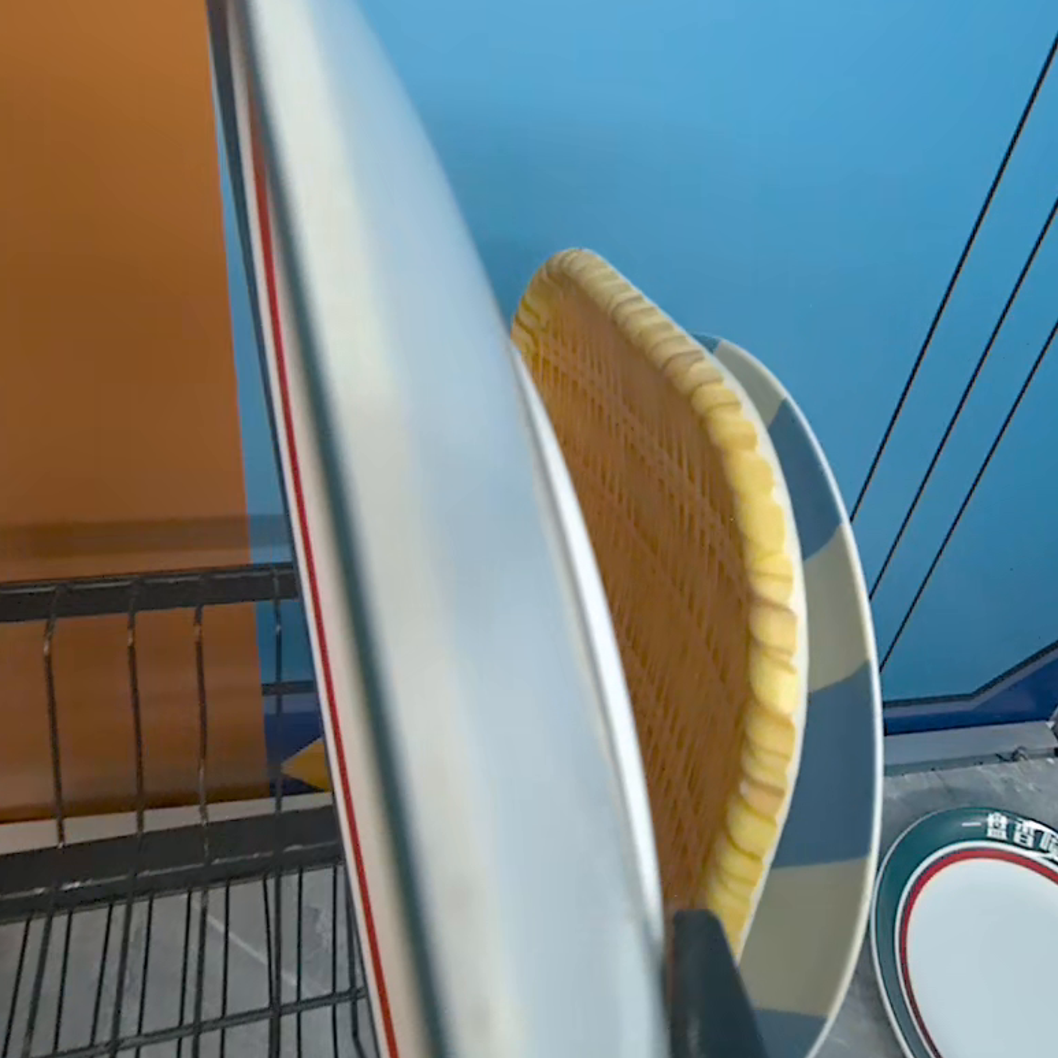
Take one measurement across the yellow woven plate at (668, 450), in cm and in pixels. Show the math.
Actual size: about 14.3 cm
Edges: (610, 268), (770, 860)
Apparent size = sqrt((770 - 610)^2 + (860 - 268)^2) = 613 px
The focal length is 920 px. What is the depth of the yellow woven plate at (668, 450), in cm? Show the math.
Depth = focal length * actual size / apparent size = 920 * 14.3 / 613 = 21.5 cm
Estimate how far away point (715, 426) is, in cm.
18.9
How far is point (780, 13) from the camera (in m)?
0.346
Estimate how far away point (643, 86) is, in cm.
35.0
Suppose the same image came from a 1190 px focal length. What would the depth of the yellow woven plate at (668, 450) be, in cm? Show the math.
Depth = focal length * actual size / apparent size = 1190 * 14.3 / 613 = 27.8 cm
